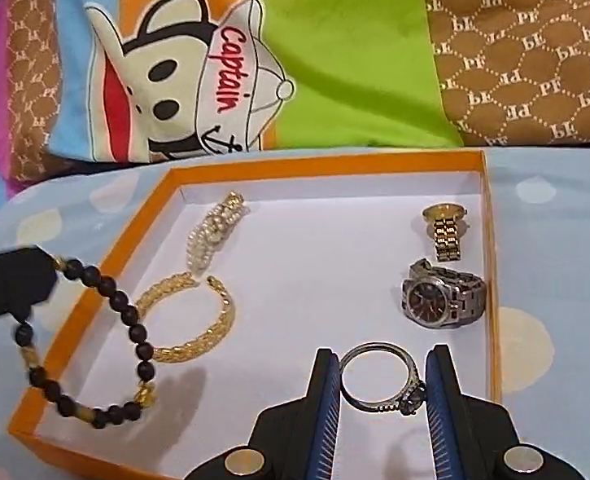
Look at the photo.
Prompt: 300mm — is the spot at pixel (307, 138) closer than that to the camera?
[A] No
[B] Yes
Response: [A]

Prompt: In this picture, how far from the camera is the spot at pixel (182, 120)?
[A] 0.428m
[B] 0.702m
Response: [A]

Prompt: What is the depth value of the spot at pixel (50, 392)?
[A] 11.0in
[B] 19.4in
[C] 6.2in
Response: [C]

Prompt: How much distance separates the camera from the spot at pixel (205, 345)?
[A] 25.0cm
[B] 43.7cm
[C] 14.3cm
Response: [A]

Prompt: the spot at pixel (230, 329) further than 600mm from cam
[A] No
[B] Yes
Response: [A]

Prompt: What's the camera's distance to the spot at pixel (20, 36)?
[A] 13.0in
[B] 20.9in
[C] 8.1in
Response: [B]

